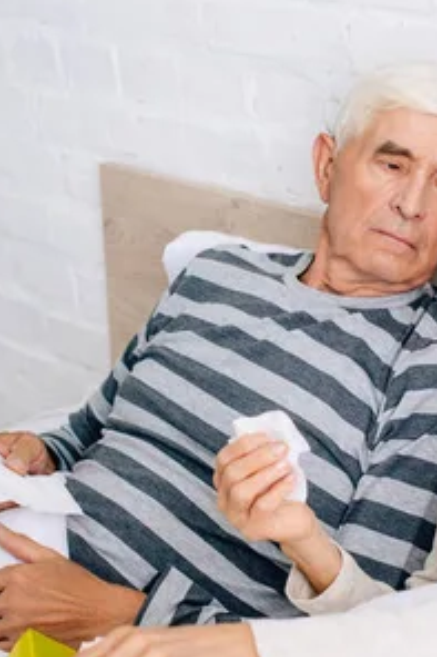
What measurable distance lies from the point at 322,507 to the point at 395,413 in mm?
138

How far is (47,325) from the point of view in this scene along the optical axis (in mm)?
2597

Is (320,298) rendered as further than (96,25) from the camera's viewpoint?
No

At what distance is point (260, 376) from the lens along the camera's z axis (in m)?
1.86

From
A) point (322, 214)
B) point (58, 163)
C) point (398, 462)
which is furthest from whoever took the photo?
point (58, 163)

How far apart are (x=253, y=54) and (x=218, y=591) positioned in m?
0.73

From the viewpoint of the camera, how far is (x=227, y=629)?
1352 mm

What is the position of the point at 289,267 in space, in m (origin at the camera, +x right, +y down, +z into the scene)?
(0.09, -0.08, 1.98)

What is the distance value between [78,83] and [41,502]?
79 centimetres

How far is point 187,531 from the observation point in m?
1.82

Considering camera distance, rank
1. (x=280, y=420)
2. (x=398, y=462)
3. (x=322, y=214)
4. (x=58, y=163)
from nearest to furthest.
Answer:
1. (x=280, y=420)
2. (x=398, y=462)
3. (x=322, y=214)
4. (x=58, y=163)

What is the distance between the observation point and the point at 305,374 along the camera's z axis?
6.02 feet

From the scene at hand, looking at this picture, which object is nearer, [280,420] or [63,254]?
[280,420]

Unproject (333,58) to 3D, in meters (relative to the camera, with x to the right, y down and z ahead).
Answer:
(0.15, -0.35, 1.98)

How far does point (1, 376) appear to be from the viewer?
274 centimetres

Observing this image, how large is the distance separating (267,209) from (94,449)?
421 mm

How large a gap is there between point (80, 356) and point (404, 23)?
91 cm

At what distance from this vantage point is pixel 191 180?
223 centimetres

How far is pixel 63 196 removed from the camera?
246 cm

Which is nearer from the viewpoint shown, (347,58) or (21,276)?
(347,58)

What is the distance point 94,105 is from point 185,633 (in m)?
1.17

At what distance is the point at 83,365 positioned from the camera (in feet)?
8.38

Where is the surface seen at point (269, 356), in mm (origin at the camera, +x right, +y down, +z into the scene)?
(62, 33, 1876)
